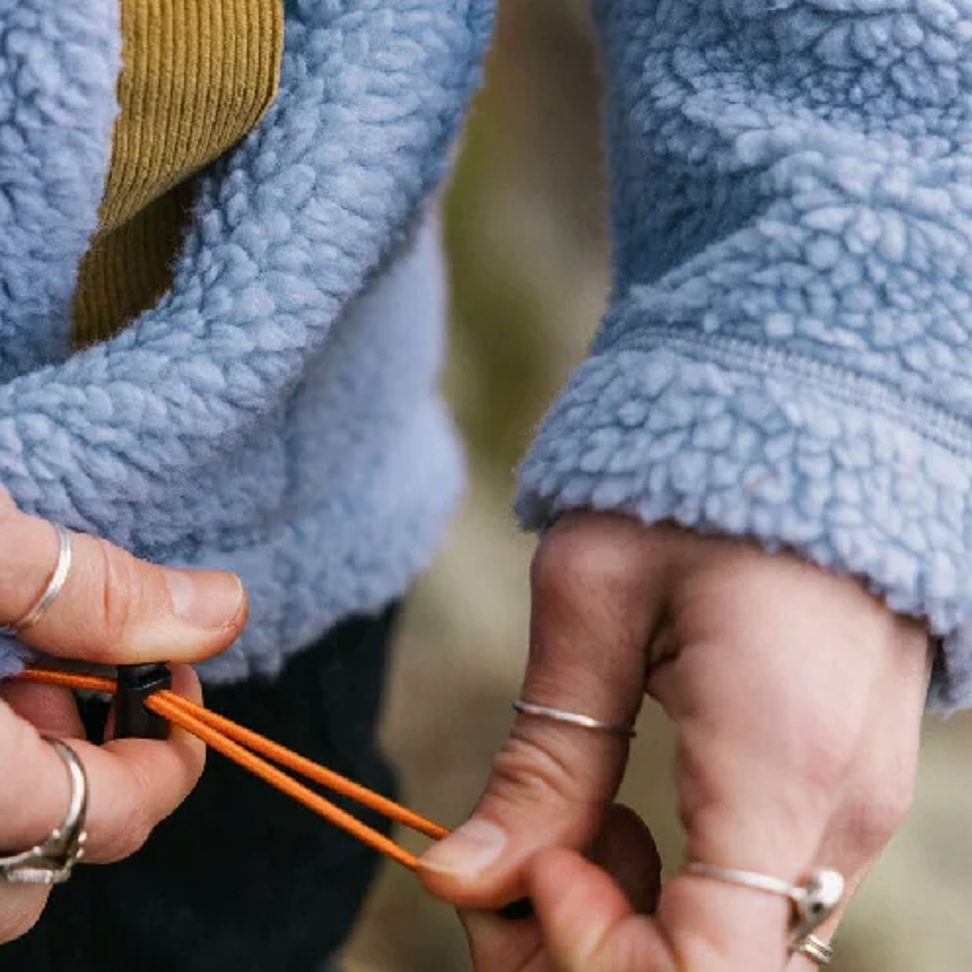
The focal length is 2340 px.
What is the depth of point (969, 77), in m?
0.40
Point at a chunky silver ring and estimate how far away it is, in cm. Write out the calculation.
Location: (798, 894)
Endpoints: (686, 865), (835, 908)
Apparent size = √((835 - 686)² + (908 - 865)²) = 155 px
Real size ≈ 2.5 cm
Distance = focal length · real size / apparent size = 2340 · 2.5 / 155 = 37.7 cm
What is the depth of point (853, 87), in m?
0.41
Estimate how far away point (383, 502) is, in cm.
53.0
